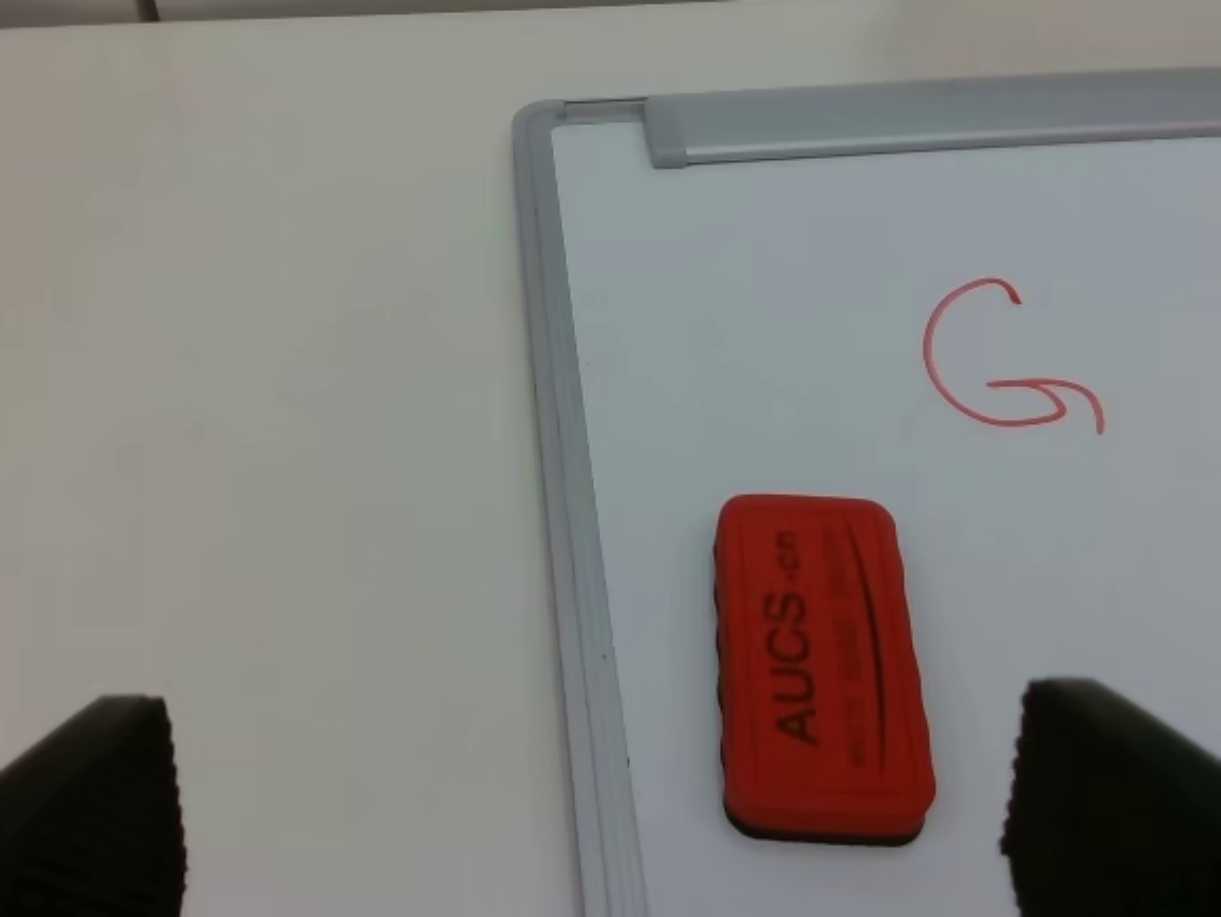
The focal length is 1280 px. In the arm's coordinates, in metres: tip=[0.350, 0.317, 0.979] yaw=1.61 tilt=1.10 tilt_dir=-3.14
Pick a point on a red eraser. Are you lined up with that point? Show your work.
Red eraser: pixel (820, 664)
Spot straight below the gripper: below the image
Offset right in the image ≈ 0.088 m
Offset up in the image ≈ 0.129 m
Image right, in the arm's axes = (cos(yaw), sin(yaw)) = (cos(1.61), sin(1.61)) = (-0.039, 0.999)
Image up, in the arm's axes = (-sin(yaw), cos(yaw)) = (-0.999, -0.039)
Move = offset right × image right + offset up × image up = 0.088 × (-0.039, 0.999) + 0.129 × (-0.999, -0.039) = (-0.132, 0.083) m
Target = tip + move = (0.350, 0.317) + (-0.132, 0.083) = (0.218, 0.400) m
Length of the move = √((-0.132)² + 0.083²) = 0.156 m
Lined up (within 0.02 m)? 0.156 ≥ 0.02, so no
